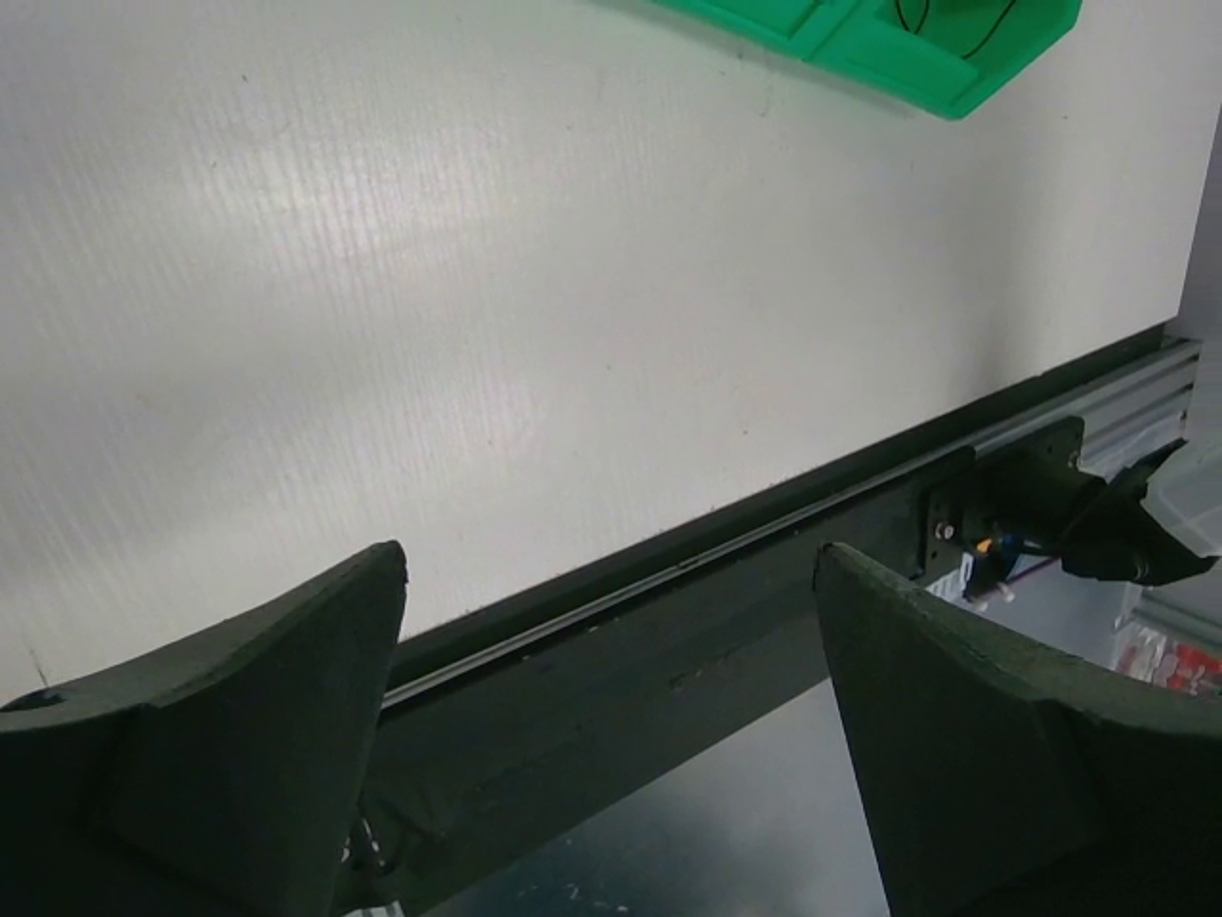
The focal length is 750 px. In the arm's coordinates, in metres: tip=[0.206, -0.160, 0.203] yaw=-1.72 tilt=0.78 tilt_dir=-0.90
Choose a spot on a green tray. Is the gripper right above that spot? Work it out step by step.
Green tray: pixel (940, 56)
Going straight down, the gripper lands at: (349, 379)
Error right in the image ≈ 0.276 m
Error up in the image ≈ 0.133 m
Image right, in the arm's axes = (cos(yaw), sin(yaw)) = (cos(-1.72), sin(-1.72)) = (-0.149, -0.989)
Image up, in the arm's axes = (-sin(yaw), cos(yaw)) = (0.989, -0.149)
Move = error right × image right + error up × image up = 0.276 × (-0.149, -0.989) + 0.133 × (0.989, -0.149) = (0.090, -0.293) m
Target = tip + move = (0.206, -0.160) + (0.090, -0.293) = (0.296, -0.453) m
Distance to move = √(0.090² + (-0.293)²) = 0.307 m
Lined up (within 0.02 m)? 0.307 ≥ 0.02, so no
